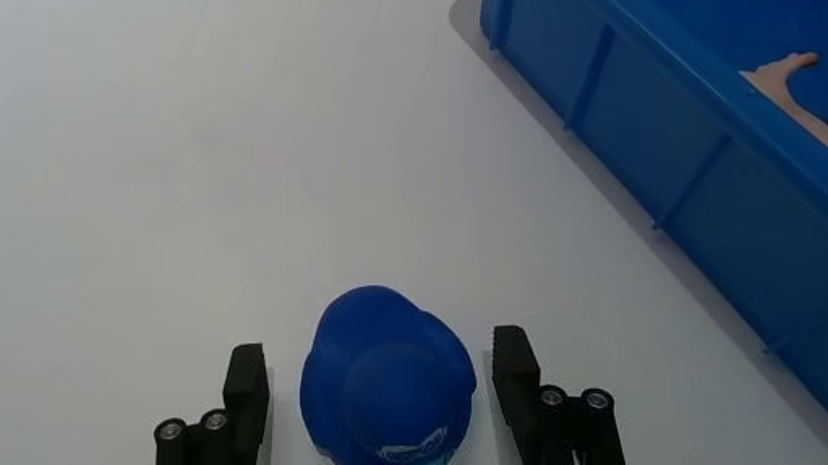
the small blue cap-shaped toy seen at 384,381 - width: 4.6 cm
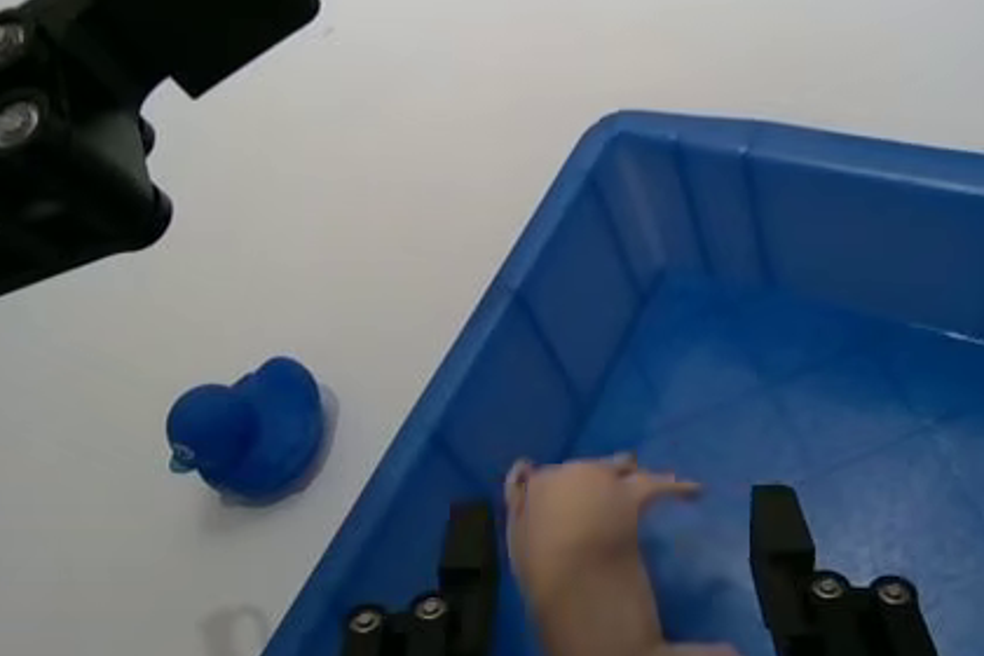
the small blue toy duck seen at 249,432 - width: 5.4 cm
